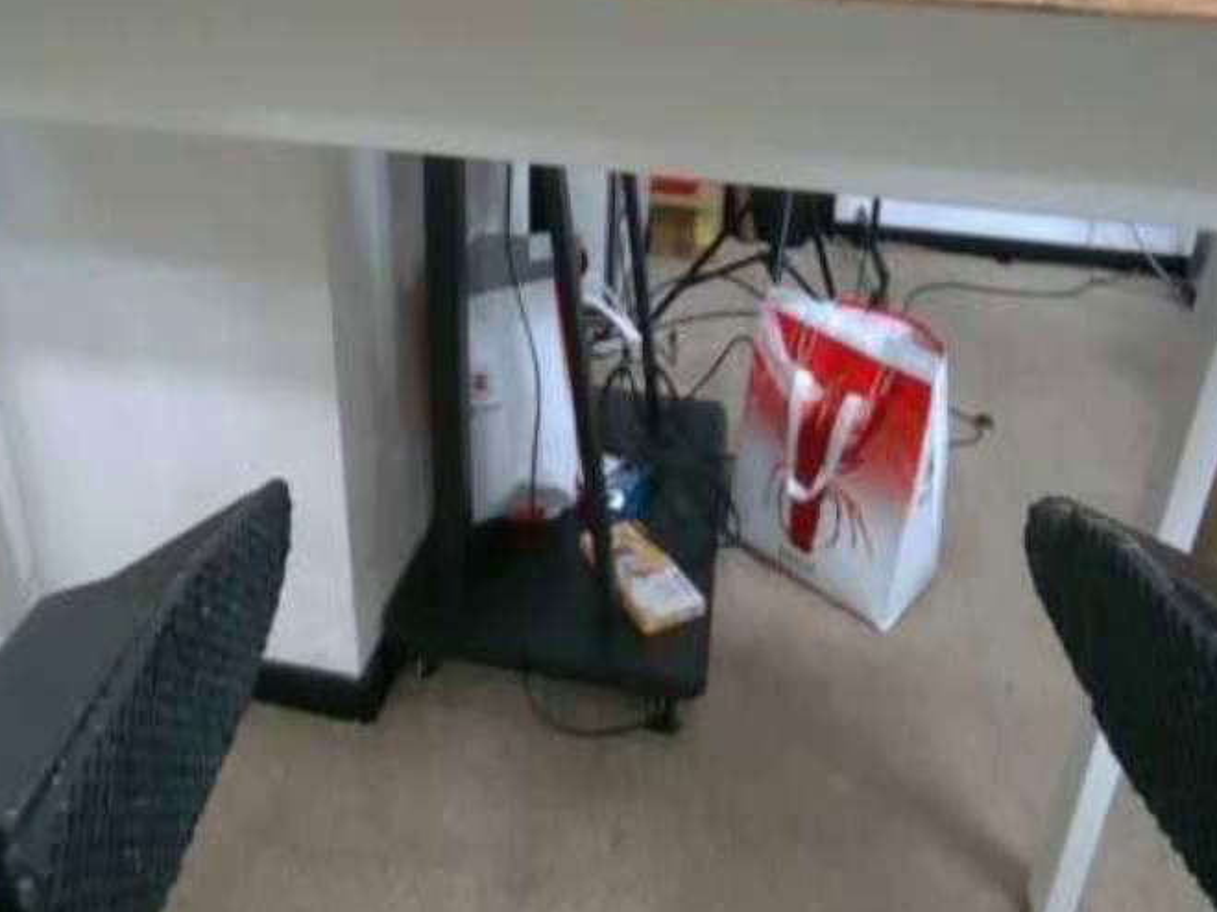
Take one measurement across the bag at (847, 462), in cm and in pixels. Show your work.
Actual size: about 30.7 cm
Opposite edges: (740, 445), (944, 479)
Size in pixels = sqrt((944 - 740)^2 + (479 - 445)^2) = 207 px
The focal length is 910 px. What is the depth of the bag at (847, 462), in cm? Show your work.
Depth = focal length * actual size / size in pixels = 910 * 30.7 / 207 = 135.0 cm
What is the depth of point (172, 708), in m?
0.088
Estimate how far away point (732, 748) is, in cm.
114.6
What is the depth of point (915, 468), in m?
1.269
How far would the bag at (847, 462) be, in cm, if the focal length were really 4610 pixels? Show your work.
Depth = focal length * actual size / size in pixels = 4610 * 30.7 / 207 = 683.7 cm
